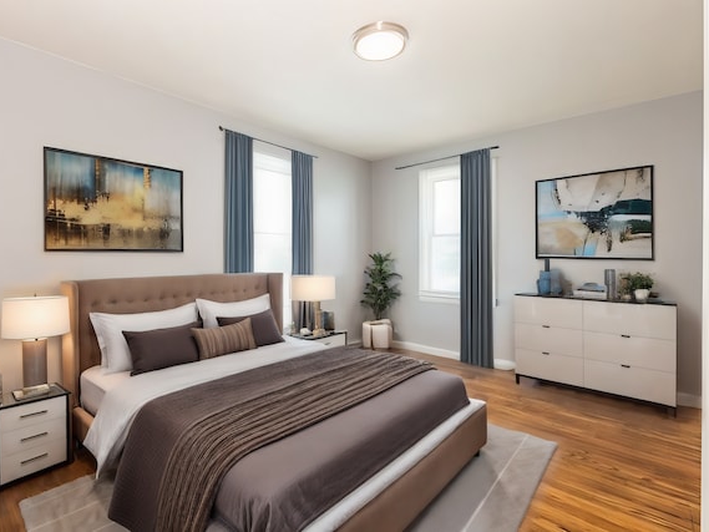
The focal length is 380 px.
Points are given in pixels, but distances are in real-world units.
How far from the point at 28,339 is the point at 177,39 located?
2210 mm

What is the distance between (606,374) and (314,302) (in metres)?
2.99

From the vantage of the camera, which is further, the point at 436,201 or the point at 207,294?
the point at 436,201

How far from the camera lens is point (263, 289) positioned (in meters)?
4.05

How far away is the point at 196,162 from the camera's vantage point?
143 inches

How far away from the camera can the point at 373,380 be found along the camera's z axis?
2.48 m

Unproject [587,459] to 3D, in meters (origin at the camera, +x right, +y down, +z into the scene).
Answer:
(1.59, 1.32, 2.68)

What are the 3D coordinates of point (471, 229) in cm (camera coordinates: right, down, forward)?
(145, -45, 482)

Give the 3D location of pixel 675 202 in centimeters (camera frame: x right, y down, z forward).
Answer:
(296, -59, 363)

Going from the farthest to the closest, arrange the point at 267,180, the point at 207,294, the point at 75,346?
the point at 267,180 → the point at 207,294 → the point at 75,346

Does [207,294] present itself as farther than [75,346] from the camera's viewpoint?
Yes

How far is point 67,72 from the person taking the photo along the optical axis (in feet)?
9.30

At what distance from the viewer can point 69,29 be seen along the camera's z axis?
8.05 feet

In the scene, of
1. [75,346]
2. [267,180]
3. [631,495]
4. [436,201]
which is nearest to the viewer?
[631,495]

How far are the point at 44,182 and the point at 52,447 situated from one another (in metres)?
1.84

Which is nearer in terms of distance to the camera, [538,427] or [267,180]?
[538,427]

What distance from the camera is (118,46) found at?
2.66 meters

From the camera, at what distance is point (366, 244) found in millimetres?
5825

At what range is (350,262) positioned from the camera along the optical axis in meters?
5.52

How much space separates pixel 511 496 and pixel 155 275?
316 cm

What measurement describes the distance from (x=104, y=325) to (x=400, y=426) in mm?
2209

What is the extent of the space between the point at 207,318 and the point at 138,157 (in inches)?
59.3

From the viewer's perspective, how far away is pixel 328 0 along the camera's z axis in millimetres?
2219
